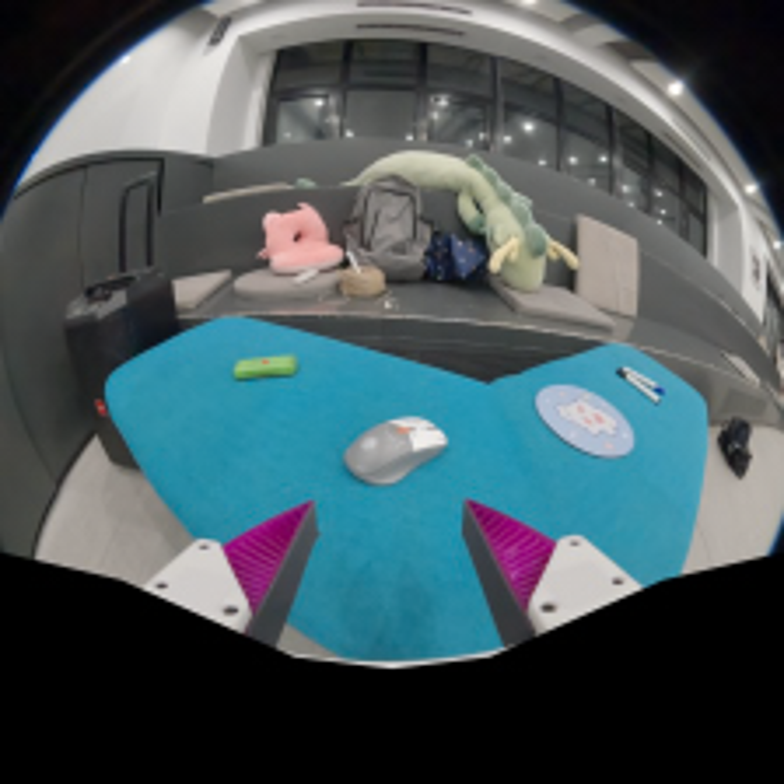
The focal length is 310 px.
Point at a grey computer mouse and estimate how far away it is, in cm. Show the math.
Position in the image: (386, 453)
Endpoints: (379, 427), (408, 470)
Size in the image = √((408 - 379)² + (470 - 427)²) = 52 px
Actual size ≈ 5.8 cm
Depth = focal length × actual size / size in the image = 310 × 5.8 / 52 = 34.6 cm
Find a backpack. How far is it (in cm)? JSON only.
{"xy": [386, 229], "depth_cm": 103.9}
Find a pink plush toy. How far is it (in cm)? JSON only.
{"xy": [299, 239], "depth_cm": 111.9}
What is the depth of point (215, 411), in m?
0.406
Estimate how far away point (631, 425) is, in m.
0.431
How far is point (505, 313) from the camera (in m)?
0.916
